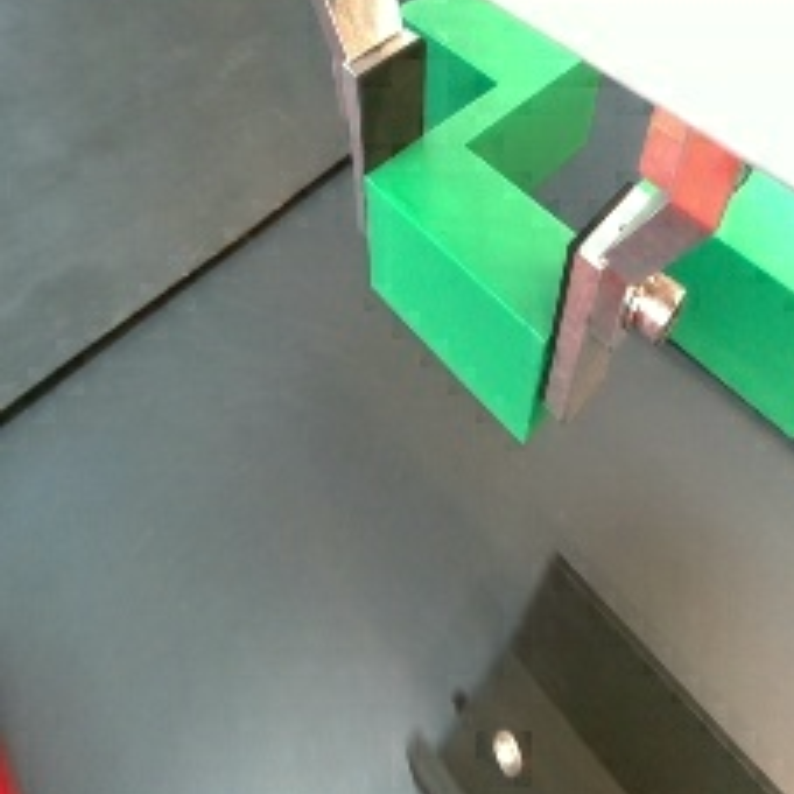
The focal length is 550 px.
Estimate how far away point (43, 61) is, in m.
0.315
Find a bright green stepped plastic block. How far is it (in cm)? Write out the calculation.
Location: (463, 246)
Opposite edges: (370, 190), (566, 226)
Span in pixels = √((566 - 370)² + (226 - 190)²) = 199 px
Physical span ≈ 5.4 cm
Distance from the camera = focal length × physical span / span in pixels = 550 × 5.4 / 199 = 14.9 cm
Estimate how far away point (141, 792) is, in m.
0.226
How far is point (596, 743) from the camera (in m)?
0.221
